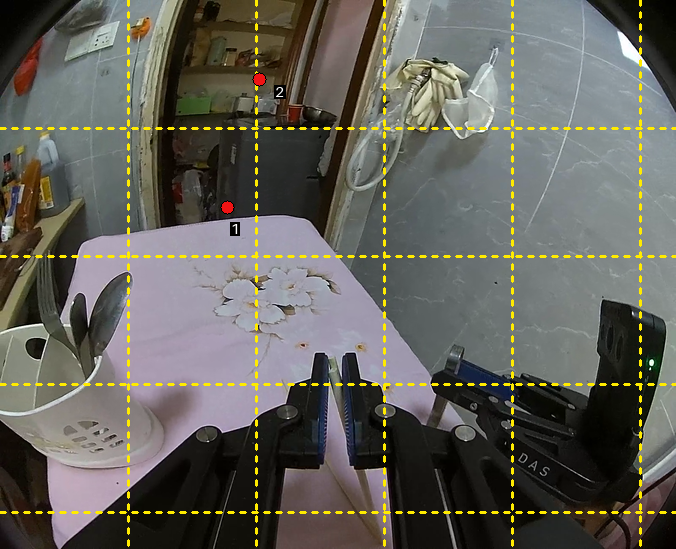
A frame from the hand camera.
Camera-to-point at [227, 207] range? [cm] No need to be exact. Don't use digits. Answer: One hundred twenty-eight centimetres
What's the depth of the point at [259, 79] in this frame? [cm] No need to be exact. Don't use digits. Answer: One hundred forty-three centimetres
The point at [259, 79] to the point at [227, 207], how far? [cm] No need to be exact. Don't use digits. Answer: One hundred twenty centimetres
